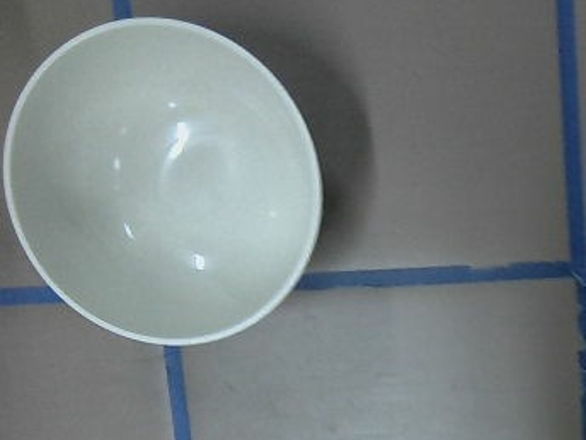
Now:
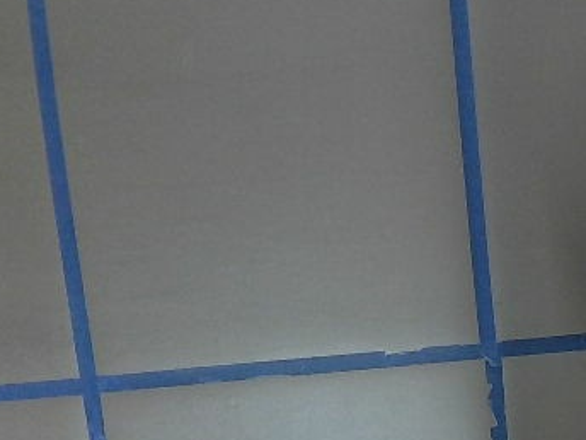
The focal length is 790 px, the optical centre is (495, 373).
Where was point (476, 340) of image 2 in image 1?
[566, 257]
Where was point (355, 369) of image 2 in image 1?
[440, 284]
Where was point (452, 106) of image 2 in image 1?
[554, 4]
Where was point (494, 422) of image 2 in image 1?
[582, 345]
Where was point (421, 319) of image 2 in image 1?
[511, 234]
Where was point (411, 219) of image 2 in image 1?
[505, 126]
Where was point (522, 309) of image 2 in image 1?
out of view
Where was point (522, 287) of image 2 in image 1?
out of view
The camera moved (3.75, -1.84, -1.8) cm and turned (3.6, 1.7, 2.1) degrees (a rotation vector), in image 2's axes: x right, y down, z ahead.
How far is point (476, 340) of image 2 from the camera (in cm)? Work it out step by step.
In image 1: (566, 257)
Lens distortion: small
Corrected for the turn = (566, 257) rotated by (-3.6, -1.7, -2.1) degrees = (539, 305)
Shift in x = 539 - 476 = 63 px
Pixels from centre = 539 - 495 = 44 px
Depth = (focal length * move right - pixels from centre * move ahead) / shift = (790 * 3.75 - 44 * (-1.8)) / 63 = (2962.5 - (-79.2)) / 63 = 3041.7 / 63 = 48.3 cm
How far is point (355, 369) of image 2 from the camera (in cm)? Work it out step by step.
In image 1: (440, 284)
Lens distortion: small
Corrected for the turn = (440, 284) rotated by (-3.6, -1.7, -2.1) degrees = (414, 336)
Shift in x = 414 - 355 = 59 px
Pixels from centre = 414 - 495 = -81 px
Depth = (focal length * move right - pixels from centre * move ahead) / shift = (790 * 3.75 - (-81) * (-1.8)) / 59 = (2962.5 - 145.8) / 59 = 2816.7 / 59 = 47.7 cm
